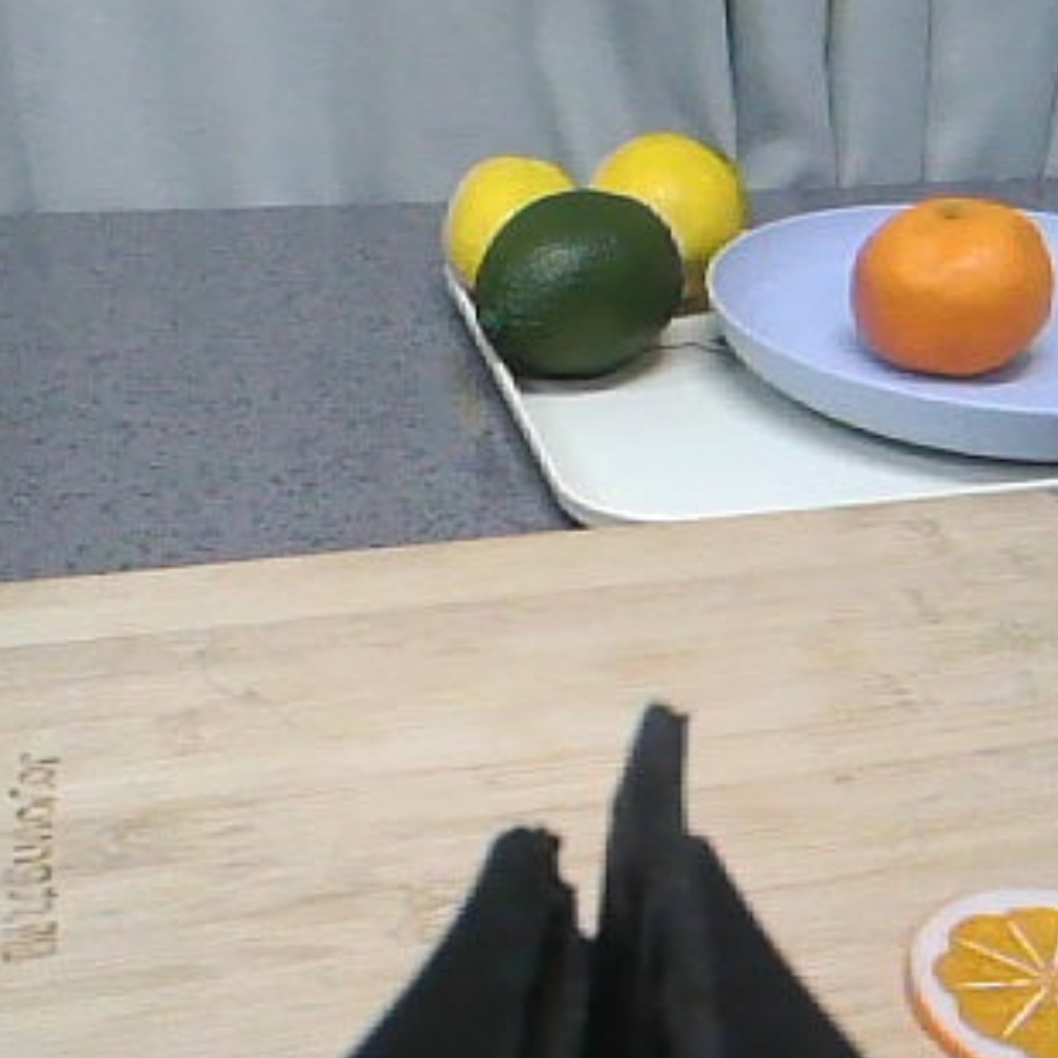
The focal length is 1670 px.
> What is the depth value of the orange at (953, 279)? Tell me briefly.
Looks like 23.4 in.
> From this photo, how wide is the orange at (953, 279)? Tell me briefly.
Something like 2.8 in.
